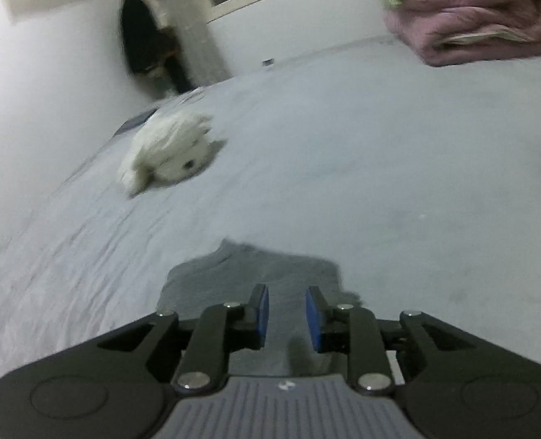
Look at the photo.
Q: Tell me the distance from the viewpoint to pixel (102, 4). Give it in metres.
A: 1.821 m
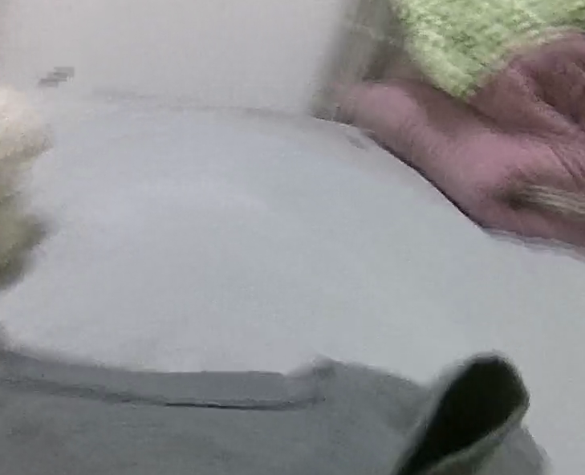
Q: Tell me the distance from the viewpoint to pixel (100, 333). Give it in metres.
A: 0.287 m
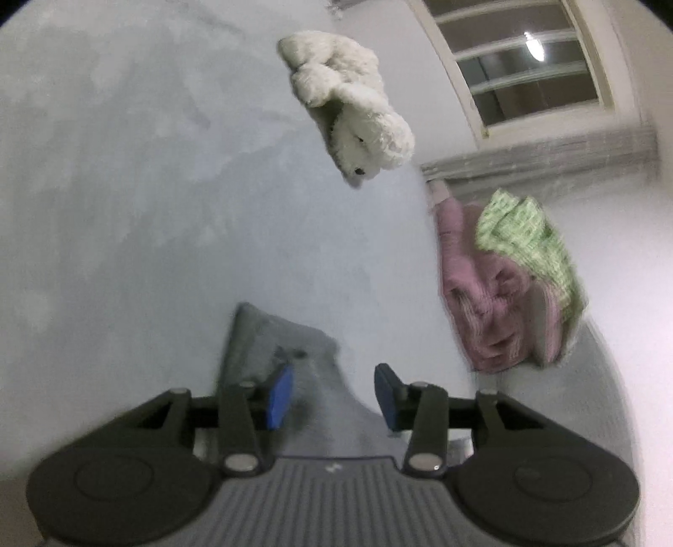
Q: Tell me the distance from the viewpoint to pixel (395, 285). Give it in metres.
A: 0.519 m
